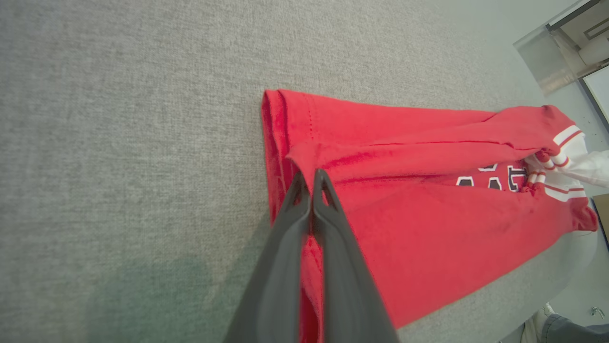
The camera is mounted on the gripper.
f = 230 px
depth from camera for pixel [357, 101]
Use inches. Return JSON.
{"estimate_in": 6.3}

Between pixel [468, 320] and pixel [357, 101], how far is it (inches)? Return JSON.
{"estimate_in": 7.2}

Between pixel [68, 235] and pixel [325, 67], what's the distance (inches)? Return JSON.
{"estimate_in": 6.1}

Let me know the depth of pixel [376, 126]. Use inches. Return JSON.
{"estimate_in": 6.1}

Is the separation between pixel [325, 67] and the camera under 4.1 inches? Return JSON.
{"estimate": false}

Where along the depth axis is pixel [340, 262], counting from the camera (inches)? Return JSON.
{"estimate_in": 2.5}

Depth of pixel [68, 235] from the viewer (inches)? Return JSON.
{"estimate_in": 3.2}

